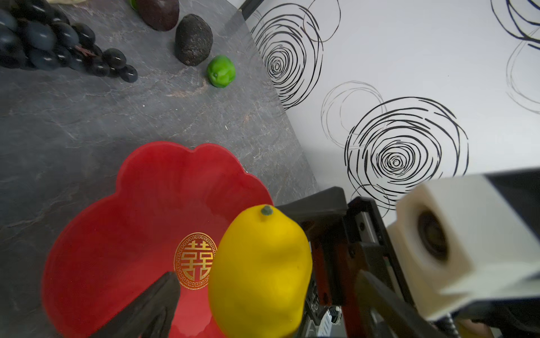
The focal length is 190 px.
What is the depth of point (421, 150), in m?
0.558
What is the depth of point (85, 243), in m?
0.134
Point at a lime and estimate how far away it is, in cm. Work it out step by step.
Pixel: (220, 71)
Endpoints: (210, 82), (231, 61)
Apparent size = √((231 - 210)² + (82 - 61)²) = 30 px
True size ≈ 5.6 cm
Depth = focal length × true size / apparent size = 190 × 5.6 / 30 = 35.5 cm
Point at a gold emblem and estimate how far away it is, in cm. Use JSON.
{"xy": [195, 260], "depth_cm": 22.7}
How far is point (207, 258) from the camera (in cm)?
24.0
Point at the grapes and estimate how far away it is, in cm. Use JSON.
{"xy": [44, 38], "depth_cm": 14.5}
